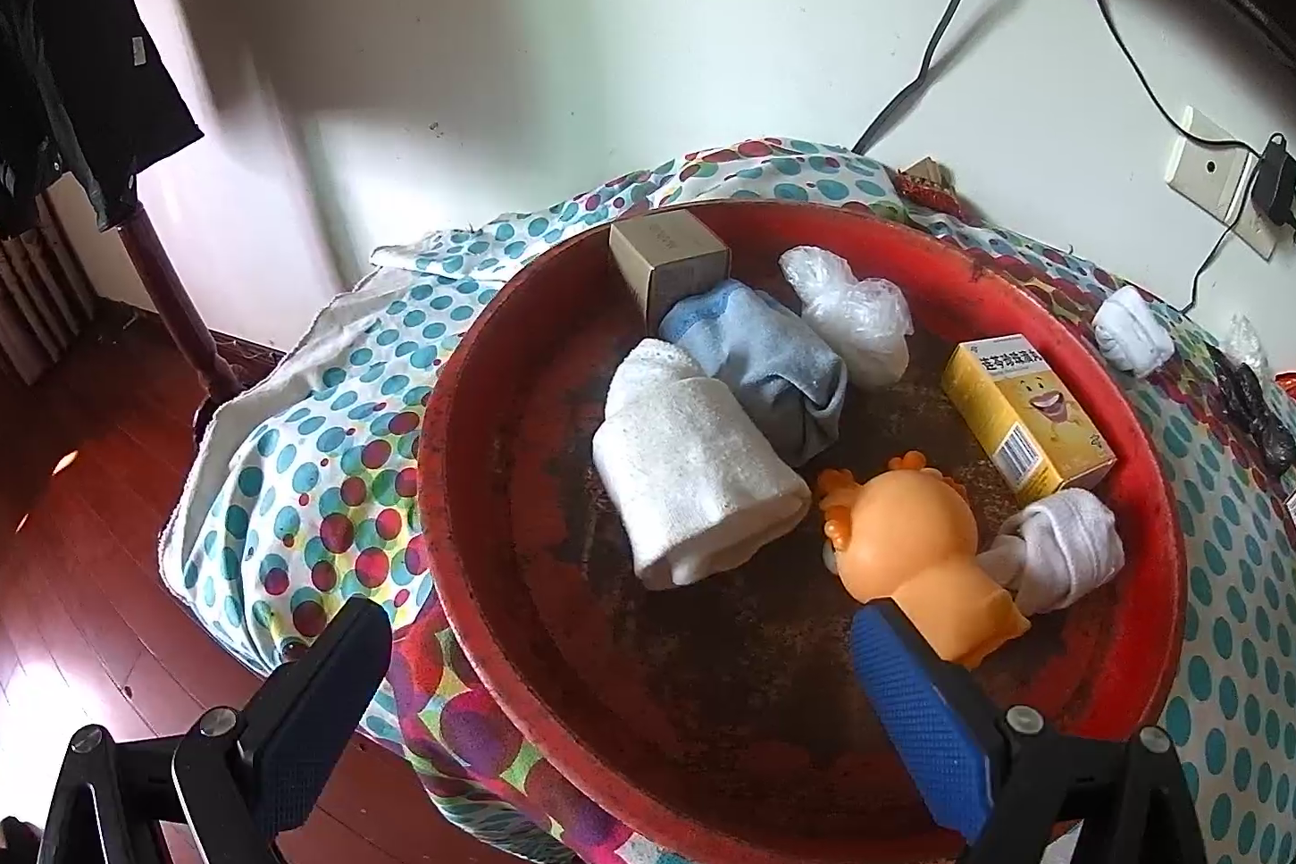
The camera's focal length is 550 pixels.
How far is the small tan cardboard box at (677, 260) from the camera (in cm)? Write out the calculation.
Actual span ≈ 4.8 cm
Edge pixels: (626, 283), (722, 241)
Span in pixels = √((722 - 626)² + (283 - 241)²) = 105 px
Depth = focal length × actual span / span in pixels = 550 × 4.8 / 105 = 25.1 cm
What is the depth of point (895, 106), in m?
0.354
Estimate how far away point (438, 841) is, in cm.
56.7
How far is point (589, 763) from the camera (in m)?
0.113
